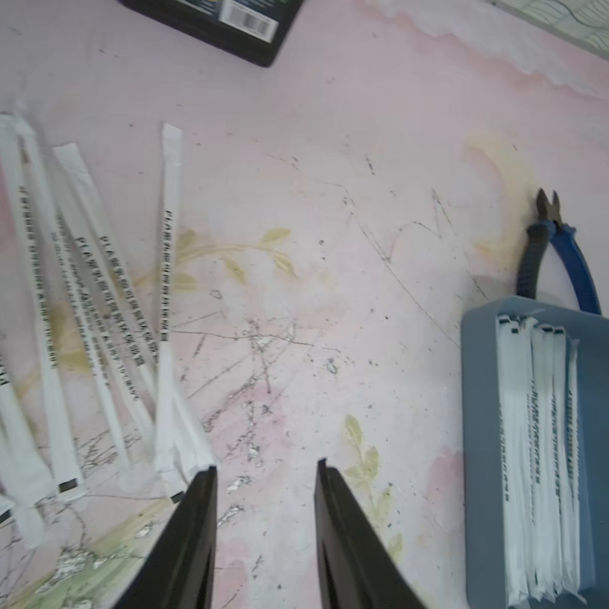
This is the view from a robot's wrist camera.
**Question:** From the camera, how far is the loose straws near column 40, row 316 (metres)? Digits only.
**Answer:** 0.221

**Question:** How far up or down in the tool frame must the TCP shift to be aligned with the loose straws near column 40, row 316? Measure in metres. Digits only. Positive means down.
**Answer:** 0.022

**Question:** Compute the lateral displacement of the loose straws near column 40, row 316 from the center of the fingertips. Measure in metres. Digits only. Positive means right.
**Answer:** -0.147

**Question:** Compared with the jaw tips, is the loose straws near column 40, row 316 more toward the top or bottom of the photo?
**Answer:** top

